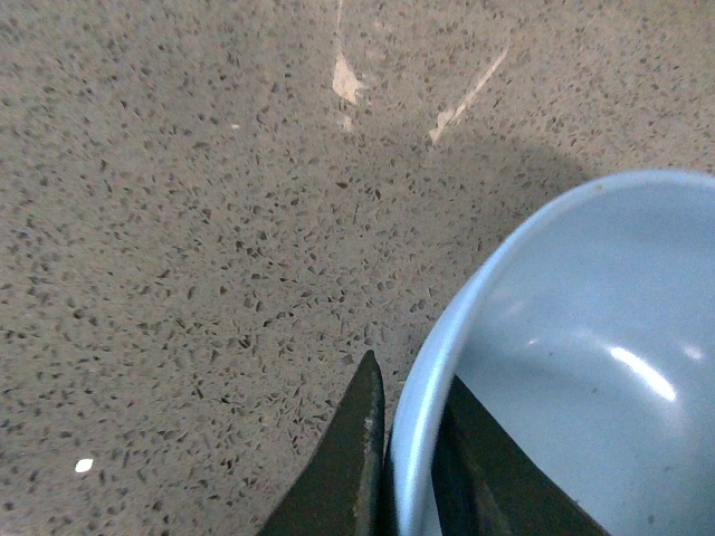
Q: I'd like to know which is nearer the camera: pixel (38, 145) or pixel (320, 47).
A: pixel (38, 145)
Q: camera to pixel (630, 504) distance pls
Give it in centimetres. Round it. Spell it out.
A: twelve centimetres
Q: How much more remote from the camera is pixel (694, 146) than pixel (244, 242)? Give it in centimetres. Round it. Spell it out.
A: four centimetres
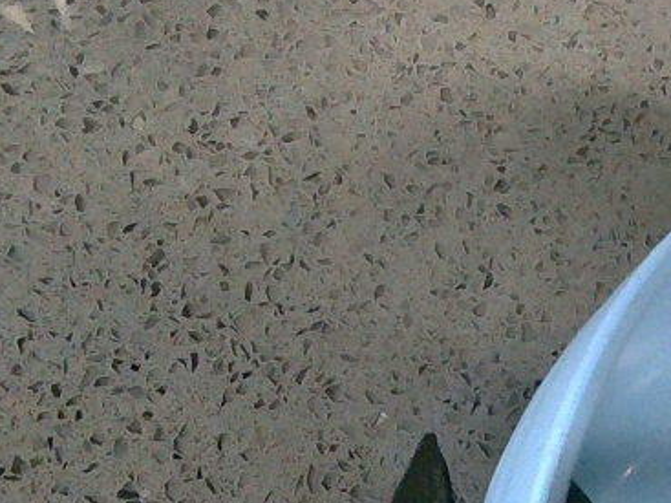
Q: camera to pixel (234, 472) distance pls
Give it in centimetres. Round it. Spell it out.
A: twelve centimetres
